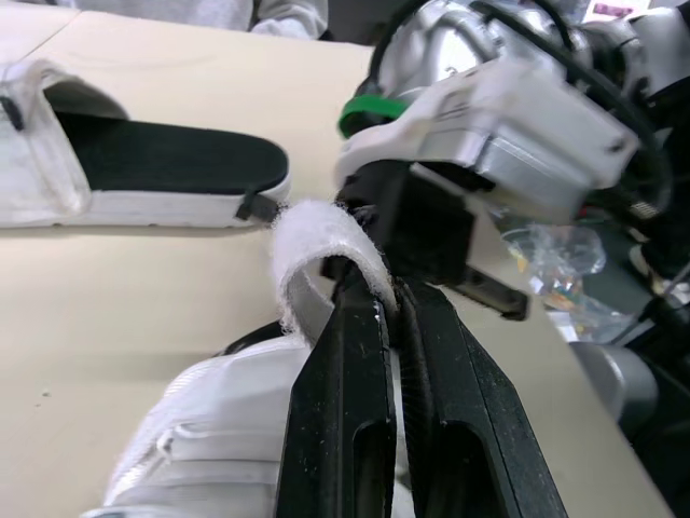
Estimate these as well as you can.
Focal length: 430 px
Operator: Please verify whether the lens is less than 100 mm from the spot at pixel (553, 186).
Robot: no
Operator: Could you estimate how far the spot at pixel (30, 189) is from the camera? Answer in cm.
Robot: Looks like 21.6 cm.
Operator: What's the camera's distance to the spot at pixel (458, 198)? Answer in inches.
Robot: Depth: 6.2 in.
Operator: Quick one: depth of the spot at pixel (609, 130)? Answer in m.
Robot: Maybe 0.116 m.
